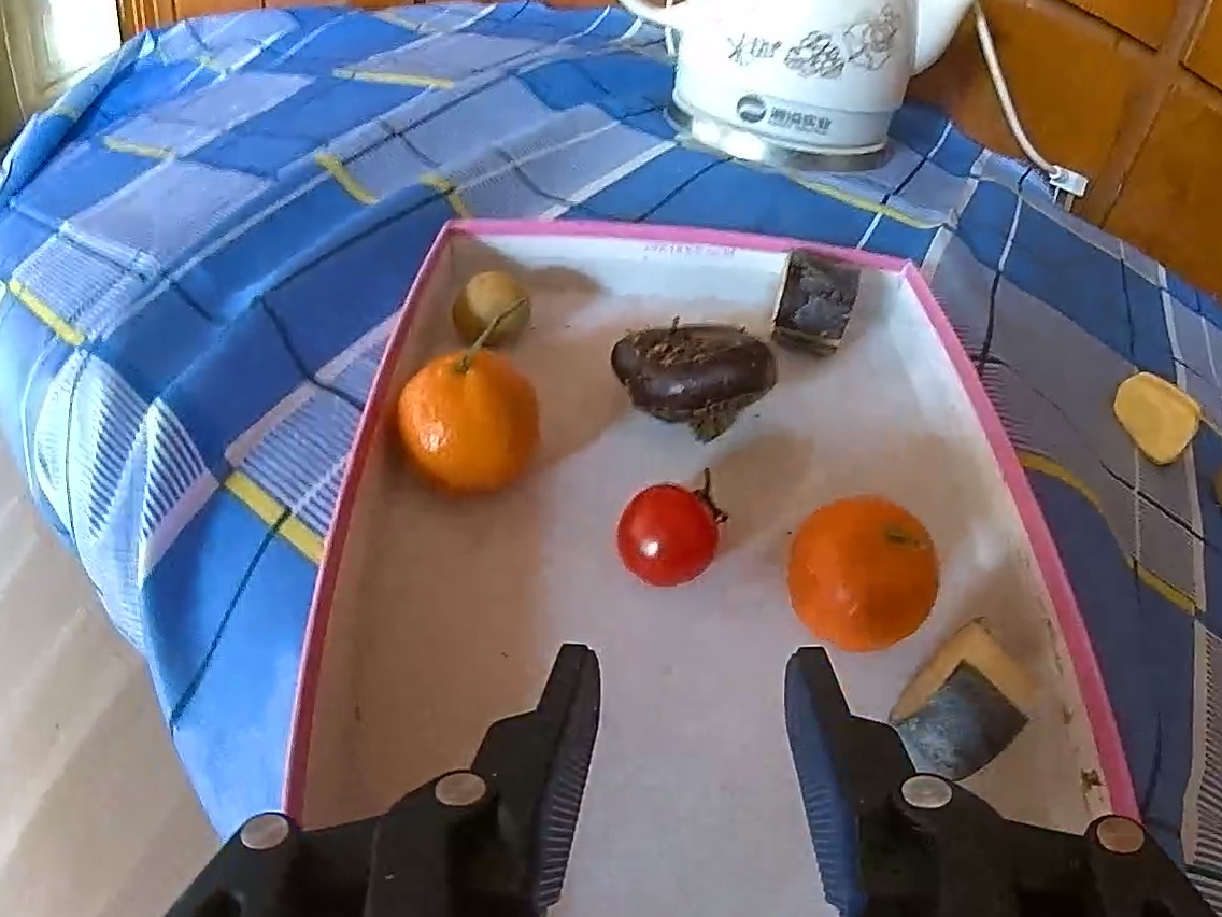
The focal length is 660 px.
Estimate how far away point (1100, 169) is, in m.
0.425
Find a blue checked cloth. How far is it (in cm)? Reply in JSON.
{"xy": [188, 262], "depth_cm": 22.0}
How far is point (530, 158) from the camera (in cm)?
30.9
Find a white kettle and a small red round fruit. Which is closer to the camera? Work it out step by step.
White kettle: at (804, 28), depth ≈ 29.6 cm
Small red round fruit: at (667, 534), depth ≈ 16.2 cm
Compare the depths: 16.2 < 29.6
Closer to the camera: small red round fruit
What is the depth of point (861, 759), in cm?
8.5
